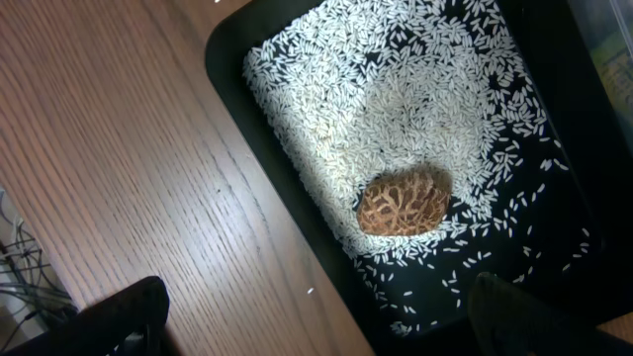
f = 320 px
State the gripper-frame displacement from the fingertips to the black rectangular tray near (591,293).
0.192 m to the right, 0.098 m down, 0.095 m forward
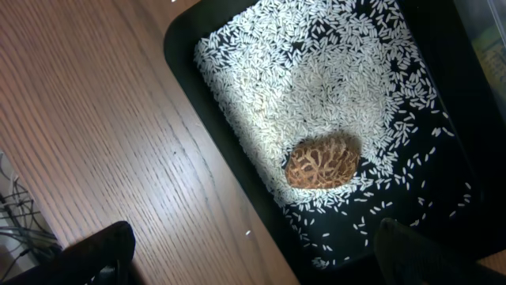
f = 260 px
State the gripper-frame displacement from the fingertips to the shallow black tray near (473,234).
0.192 m to the right, 0.098 m down, 0.095 m forward
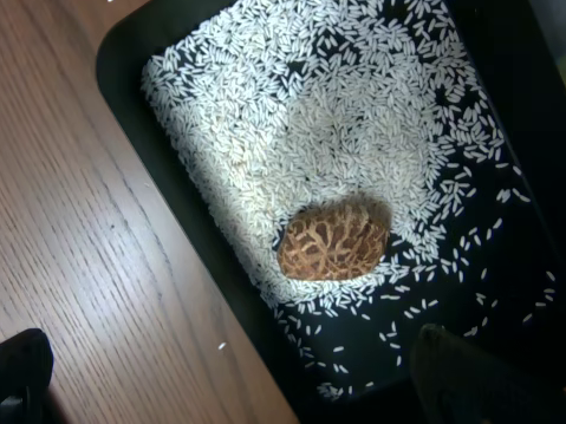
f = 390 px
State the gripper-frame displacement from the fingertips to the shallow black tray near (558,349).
0.192 m to the right, 0.098 m down, 0.095 m forward
